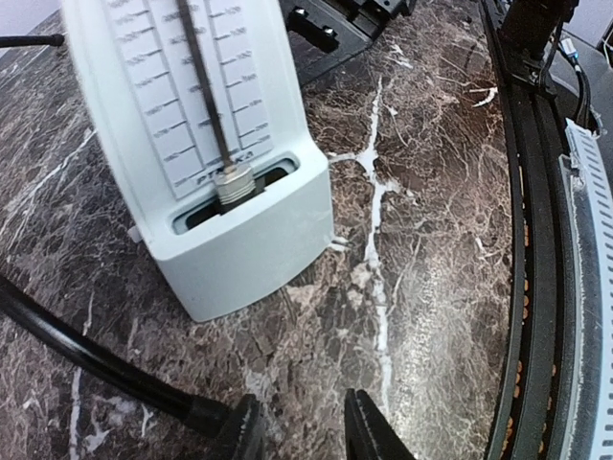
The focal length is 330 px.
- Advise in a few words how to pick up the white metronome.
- Grip its casing, avoiding the pendulum rod.
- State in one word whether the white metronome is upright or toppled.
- Upright
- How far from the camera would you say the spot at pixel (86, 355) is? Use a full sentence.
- From the lens, the spot at pixel (86, 355) is about 10.6 centimetres away.
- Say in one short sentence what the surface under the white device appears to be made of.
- It looks like dark marble or a marble-patterned material with pale veins.
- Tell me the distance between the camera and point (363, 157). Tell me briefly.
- The distance between the lens and point (363, 157) is 21.7 centimetres.
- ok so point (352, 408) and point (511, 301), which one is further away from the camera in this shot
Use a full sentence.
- From the camera's viewpoint, the farther of point (352, 408) and point (511, 301) is point (511, 301).
